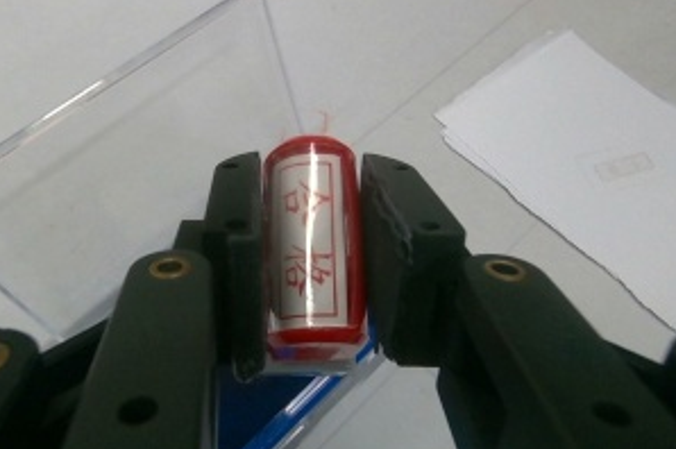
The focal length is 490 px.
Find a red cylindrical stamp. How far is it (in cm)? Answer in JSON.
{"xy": [311, 193], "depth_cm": 10.5}
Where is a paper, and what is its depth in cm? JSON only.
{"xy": [624, 173], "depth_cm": 24.9}
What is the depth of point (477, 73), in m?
0.28
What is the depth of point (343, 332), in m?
0.10
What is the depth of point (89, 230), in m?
0.24
